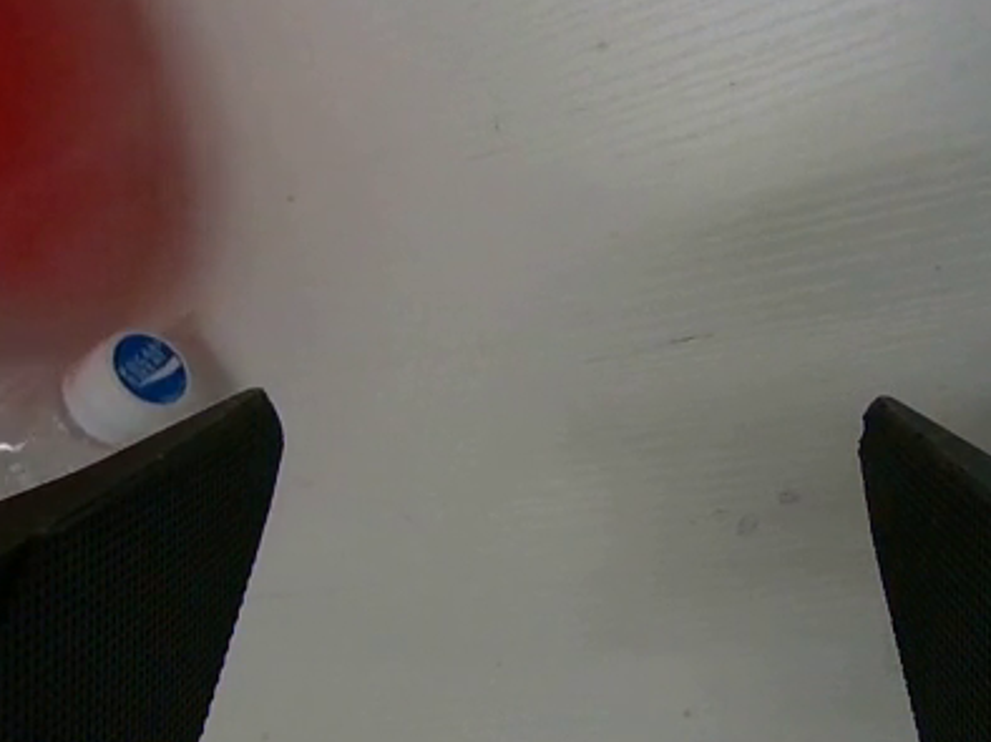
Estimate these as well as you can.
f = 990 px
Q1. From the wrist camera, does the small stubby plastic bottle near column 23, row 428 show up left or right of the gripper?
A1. left

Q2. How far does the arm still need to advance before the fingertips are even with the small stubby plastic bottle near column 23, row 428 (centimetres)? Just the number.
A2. 11.2

